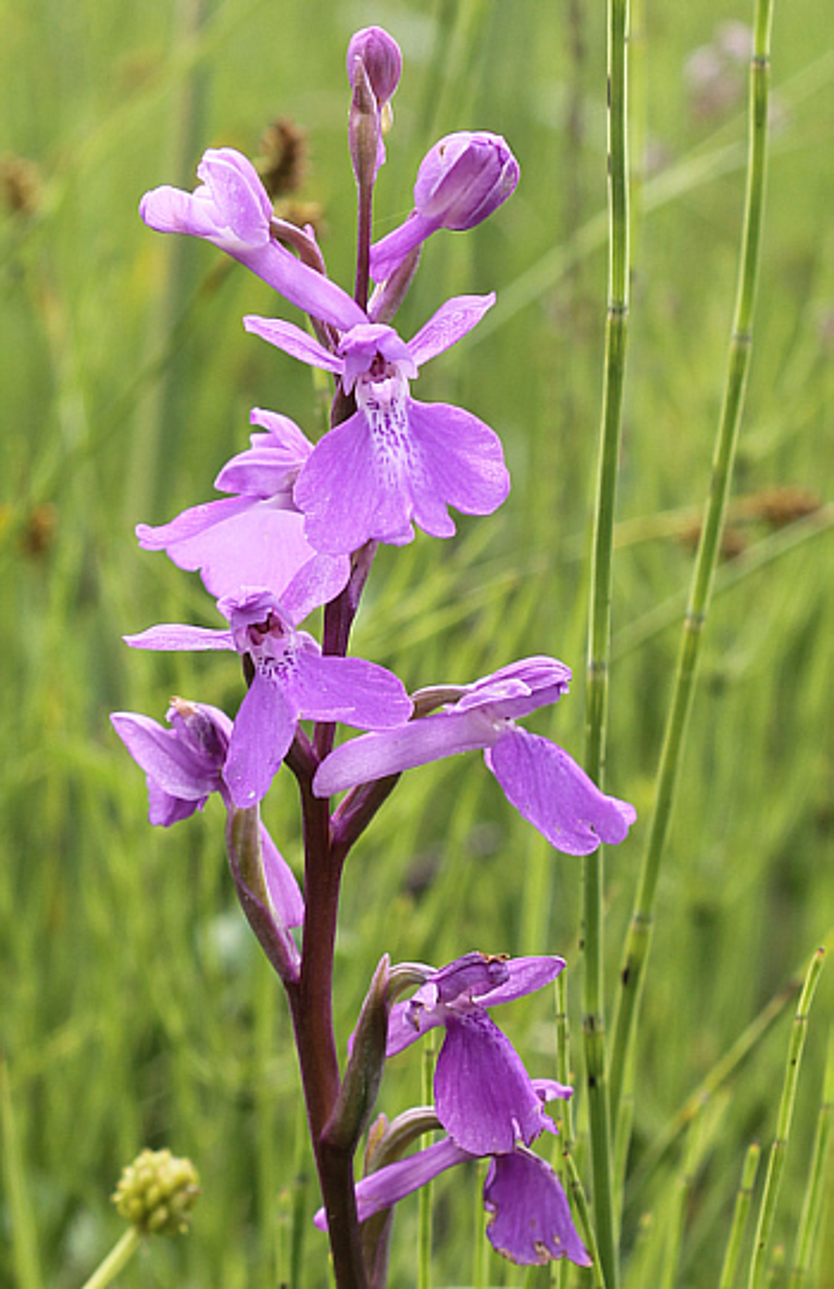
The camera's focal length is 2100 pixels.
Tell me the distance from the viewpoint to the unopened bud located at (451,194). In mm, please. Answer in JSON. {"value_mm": 208}
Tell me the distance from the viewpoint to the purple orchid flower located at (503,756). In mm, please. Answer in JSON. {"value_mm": 216}
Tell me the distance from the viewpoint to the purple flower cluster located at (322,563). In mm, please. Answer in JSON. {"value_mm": 216}
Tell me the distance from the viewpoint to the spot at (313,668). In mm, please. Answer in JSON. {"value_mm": 206}
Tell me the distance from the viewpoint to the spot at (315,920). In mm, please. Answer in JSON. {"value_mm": 210}
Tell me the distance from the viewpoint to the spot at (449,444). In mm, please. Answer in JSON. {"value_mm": 204}
